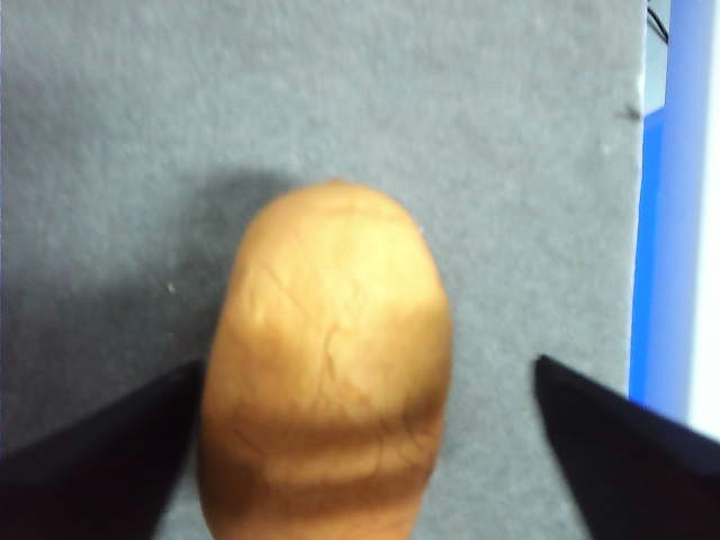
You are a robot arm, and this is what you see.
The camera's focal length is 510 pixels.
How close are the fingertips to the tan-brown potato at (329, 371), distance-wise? ~3.8 cm
